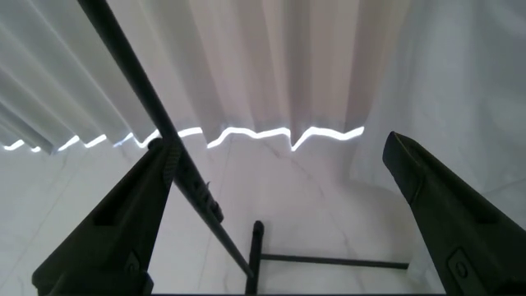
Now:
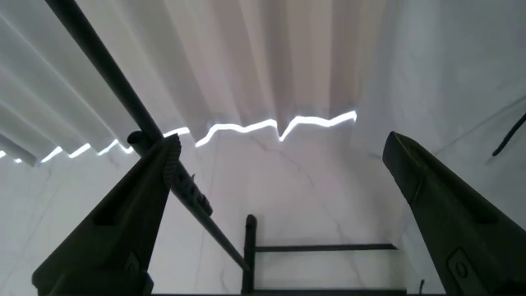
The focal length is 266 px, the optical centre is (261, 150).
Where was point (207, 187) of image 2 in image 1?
[217, 189]
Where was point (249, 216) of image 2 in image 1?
[257, 222]
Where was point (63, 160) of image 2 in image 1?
[79, 150]
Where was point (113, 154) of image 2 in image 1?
[126, 148]
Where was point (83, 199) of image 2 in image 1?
[94, 191]
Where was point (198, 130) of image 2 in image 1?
[211, 131]
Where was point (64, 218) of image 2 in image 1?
[75, 208]
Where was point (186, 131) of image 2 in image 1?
[199, 132]
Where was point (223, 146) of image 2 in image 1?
[235, 150]
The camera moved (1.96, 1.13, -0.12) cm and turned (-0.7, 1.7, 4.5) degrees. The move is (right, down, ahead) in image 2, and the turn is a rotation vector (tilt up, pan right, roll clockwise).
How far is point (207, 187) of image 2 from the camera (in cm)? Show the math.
In image 1: (217, 189)
Lens distortion: small
Corrected for the turn = (217, 189) rotated by (0.7, -1.7, -4.5) degrees = (212, 190)
Disparity in x = 212 - 207 = 5 px, too small to triangulate
Estimated depth ≈ 115.0 cm
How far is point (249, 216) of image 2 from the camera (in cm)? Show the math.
In image 1: (257, 222)
Lens distortion: small
Corrected for the turn = (257, 222) rotated by (0.7, -1.7, -4.5) degrees = (255, 219)
Disparity in x = 255 - 249 = 6 px, too small to triangulate
Estimated depth ≈ 101.5 cm
